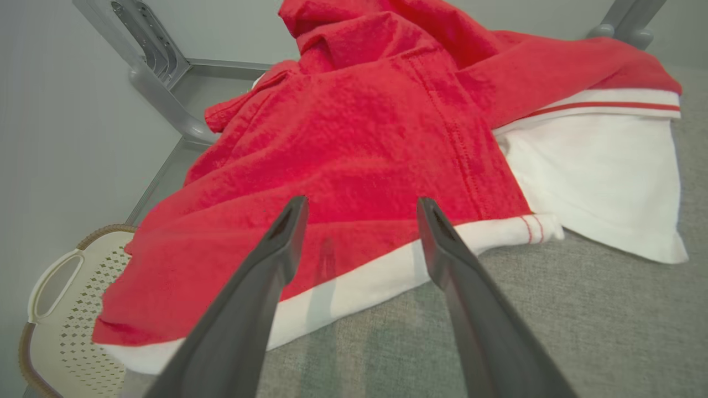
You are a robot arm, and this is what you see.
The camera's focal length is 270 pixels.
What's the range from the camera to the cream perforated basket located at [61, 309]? That's 40.3 cm.
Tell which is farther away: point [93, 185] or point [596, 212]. Point [93, 185], by depth.
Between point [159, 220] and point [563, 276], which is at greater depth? Point [159, 220] sits farther back.
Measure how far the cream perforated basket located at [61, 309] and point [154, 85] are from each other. About 39.8 cm, straight-line.
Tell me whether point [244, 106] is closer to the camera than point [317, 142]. no
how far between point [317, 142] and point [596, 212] Somewhere around 17.1 cm.
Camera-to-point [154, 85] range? About 46.4 cm from the camera.
